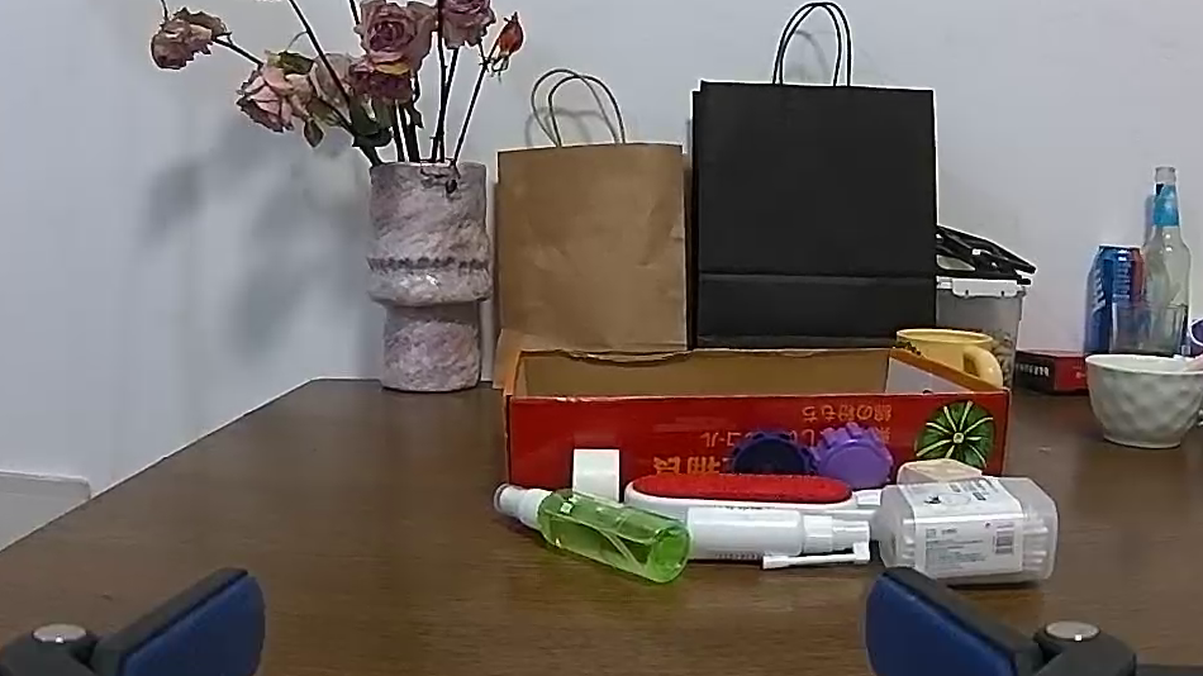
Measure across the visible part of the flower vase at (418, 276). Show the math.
Real size ≈ 12.6 cm
Opposite edges: (370, 276), (490, 276)
Size in pixels = 490 − 370 = 120 px
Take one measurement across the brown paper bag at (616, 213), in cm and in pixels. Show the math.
Real size ≈ 20.7 cm
Opposite edges: (495, 215), (683, 212)
Size in pixels = √((683 − 495)² + (215 − 212)²) = 188 px
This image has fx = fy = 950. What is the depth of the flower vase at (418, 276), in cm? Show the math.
Depth = focal length × real size ÷ size in pixels = 950 × 12.6 ÷ 120 = 99.8 cm
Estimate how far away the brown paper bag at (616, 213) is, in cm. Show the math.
Depth = focal length × real size ÷ size in pixels = 950 × 20.7 ÷ 188 = 104.6 cm
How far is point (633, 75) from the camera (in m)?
1.039
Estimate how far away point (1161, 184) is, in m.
0.974
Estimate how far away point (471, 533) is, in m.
0.531
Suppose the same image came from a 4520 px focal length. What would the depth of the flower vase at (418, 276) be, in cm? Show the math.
Depth = focal length × real size ÷ size in pixels = 4520 × 12.6 ÷ 120 = 474.6 cm
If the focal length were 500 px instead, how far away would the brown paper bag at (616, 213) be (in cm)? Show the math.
Depth = focal length × real size ÷ size in pixels = 500 × 20.7 ÷ 188 = 55.1 cm
